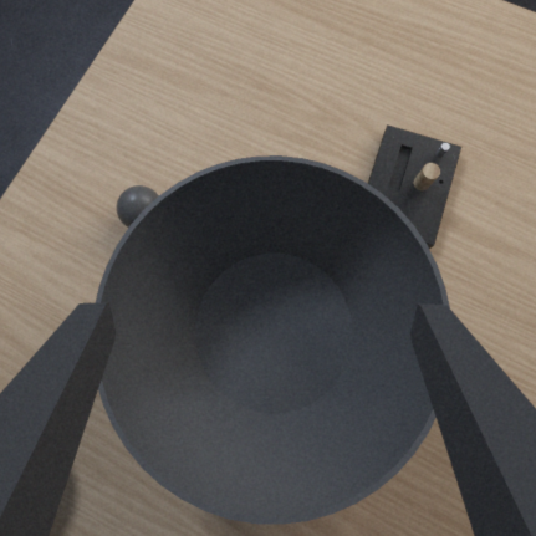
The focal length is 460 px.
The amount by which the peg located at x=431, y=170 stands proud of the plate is 3.0 cm.
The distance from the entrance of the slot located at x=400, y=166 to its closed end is 0.6 cm.
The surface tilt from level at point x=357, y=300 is 55°.
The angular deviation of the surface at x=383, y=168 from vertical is 90°.
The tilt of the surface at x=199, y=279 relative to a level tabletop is 55°.
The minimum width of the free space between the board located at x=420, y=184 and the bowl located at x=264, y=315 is 3.7 cm.
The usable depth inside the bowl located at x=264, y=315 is 11.0 cm.
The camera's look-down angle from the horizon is 80°.
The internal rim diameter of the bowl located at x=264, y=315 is 23.5 cm.
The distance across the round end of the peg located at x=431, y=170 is 1.5 cm.
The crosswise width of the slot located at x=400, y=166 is 1.1 cm.
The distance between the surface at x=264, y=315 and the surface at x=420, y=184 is 18.7 cm.
